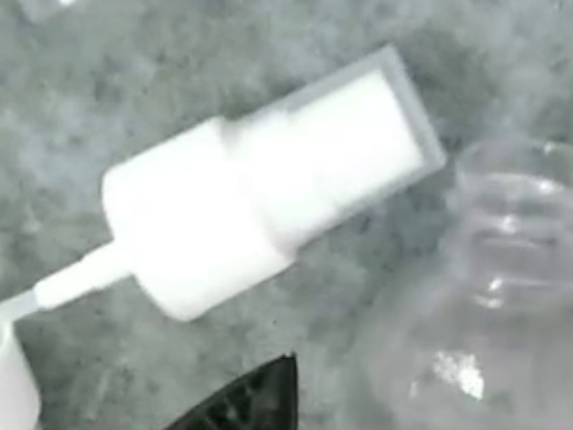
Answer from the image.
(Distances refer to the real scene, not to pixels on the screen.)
the point at column 386, row 272 / the point at column 155, row 67 distance:
47 millimetres
the point at column 155, row 67 depth from viewpoint:
131 millimetres
more distant of the point at column 266, row 234 / the point at column 60, row 197:
the point at column 60, row 197
